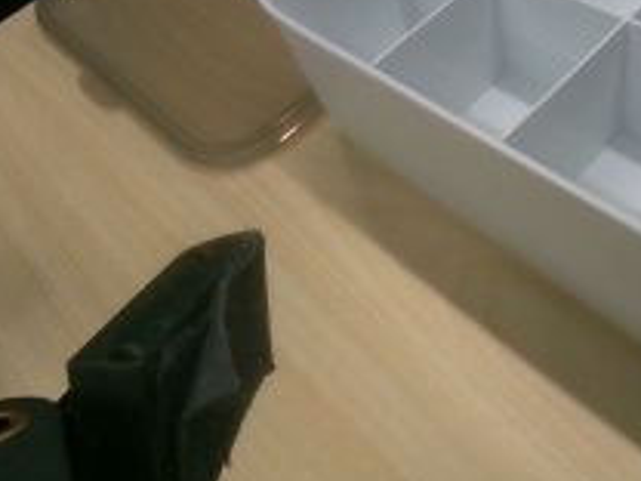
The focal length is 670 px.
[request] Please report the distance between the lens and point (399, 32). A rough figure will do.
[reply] 0.31 m
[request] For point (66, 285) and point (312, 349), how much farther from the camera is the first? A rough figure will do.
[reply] 0.06 m
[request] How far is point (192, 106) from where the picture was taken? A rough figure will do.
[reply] 0.34 m
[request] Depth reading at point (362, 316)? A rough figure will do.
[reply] 0.25 m
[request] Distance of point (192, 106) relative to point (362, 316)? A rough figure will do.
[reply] 0.15 m
